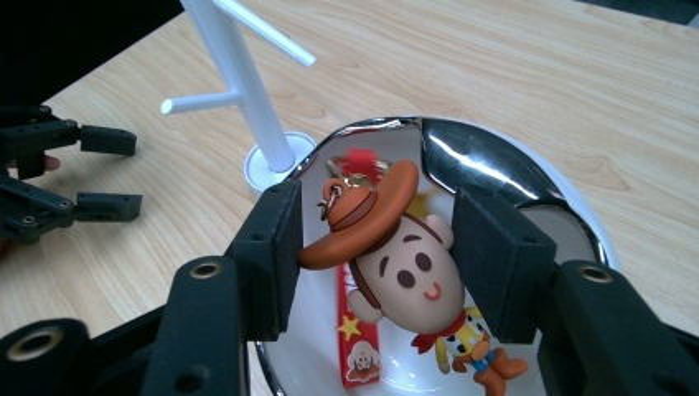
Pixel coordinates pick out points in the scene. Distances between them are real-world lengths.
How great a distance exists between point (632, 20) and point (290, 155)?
305 millimetres

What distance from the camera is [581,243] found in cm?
10.4

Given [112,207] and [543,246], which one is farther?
[112,207]

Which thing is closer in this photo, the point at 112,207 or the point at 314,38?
the point at 112,207

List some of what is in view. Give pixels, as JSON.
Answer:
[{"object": "red strap", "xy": [355, 342]}]

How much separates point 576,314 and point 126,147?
34.9cm

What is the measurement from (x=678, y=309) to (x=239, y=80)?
257 mm

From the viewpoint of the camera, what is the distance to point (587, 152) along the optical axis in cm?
23.9

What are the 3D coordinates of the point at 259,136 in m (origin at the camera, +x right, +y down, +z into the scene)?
(-0.056, -0.040, 0.229)

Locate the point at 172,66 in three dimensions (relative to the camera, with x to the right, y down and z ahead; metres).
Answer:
(-0.191, -0.144, 0.387)

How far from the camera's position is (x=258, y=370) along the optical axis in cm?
20.1

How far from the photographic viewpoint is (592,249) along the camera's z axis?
10.2cm

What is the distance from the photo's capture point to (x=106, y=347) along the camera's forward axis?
0.06 metres

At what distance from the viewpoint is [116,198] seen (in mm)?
258

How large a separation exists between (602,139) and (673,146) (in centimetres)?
4.0

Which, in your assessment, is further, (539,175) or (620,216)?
(620,216)

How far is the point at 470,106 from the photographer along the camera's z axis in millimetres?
279

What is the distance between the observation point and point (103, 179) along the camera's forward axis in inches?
12.31
